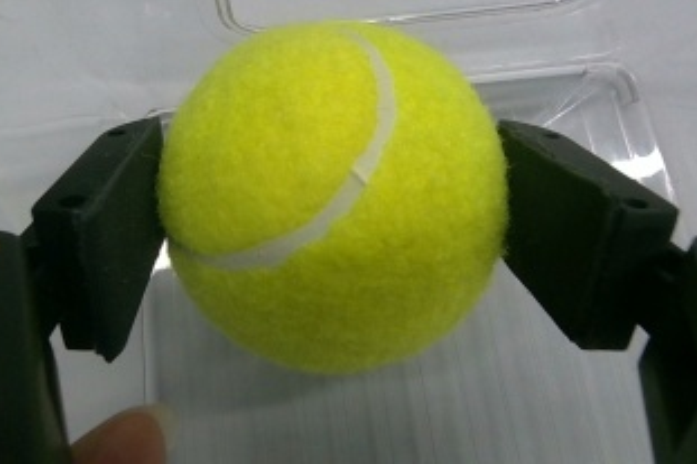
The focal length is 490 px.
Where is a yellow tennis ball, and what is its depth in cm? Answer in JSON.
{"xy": [330, 196], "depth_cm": 7.8}
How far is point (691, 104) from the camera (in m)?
0.141
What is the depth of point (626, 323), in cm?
8.0
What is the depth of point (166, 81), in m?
0.156
